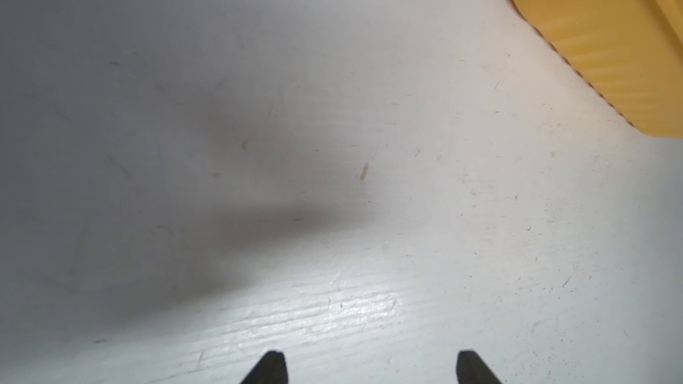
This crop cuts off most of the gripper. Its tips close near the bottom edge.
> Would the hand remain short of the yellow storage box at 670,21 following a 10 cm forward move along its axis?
nope
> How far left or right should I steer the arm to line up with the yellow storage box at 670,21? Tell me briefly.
Maybe 11.4 cm to the right.
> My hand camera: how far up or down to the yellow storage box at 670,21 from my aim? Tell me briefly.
Jog 9.4 cm up.
